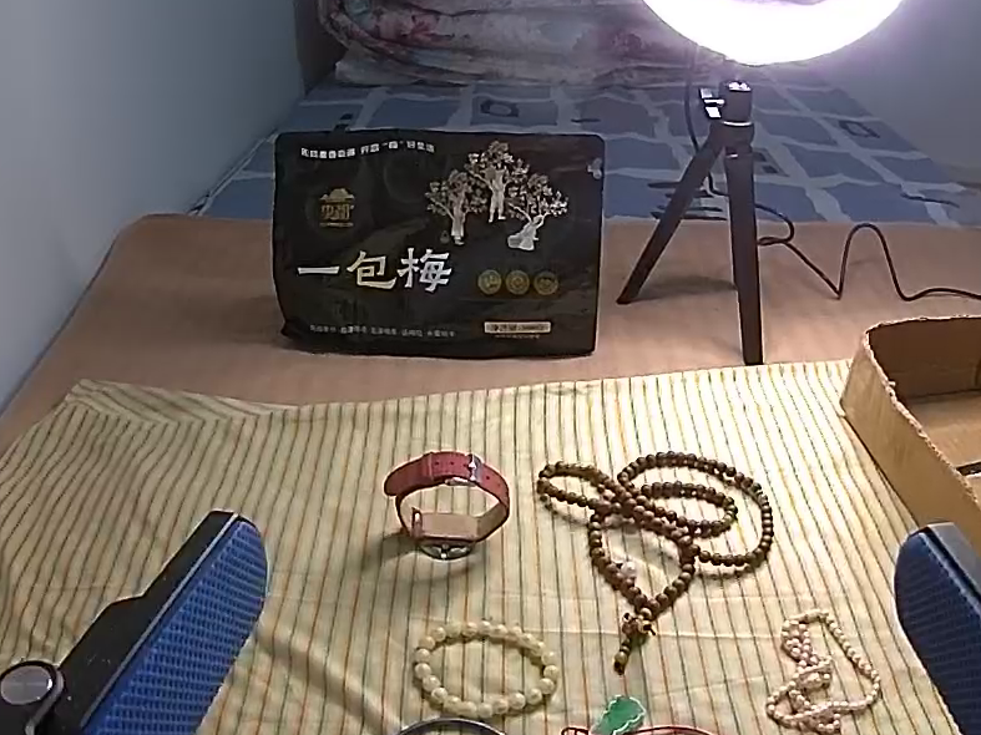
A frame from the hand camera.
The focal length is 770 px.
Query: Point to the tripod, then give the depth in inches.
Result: 741,227, 21.5 in
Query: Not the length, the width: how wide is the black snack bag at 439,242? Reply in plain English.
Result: Side to side, the width of the black snack bag at 439,242 is about 6.3 in.
